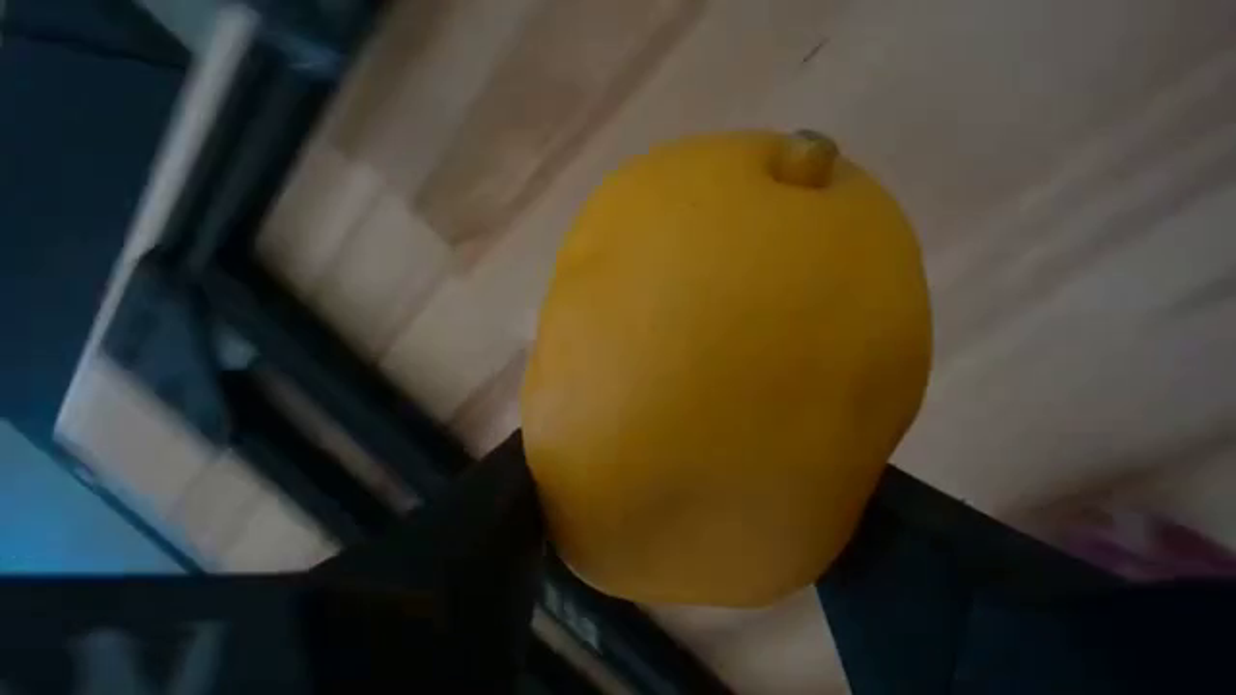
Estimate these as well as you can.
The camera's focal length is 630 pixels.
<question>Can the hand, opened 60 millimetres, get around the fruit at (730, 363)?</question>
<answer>yes</answer>
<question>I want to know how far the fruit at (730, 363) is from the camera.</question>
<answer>~6.2 centimetres</answer>
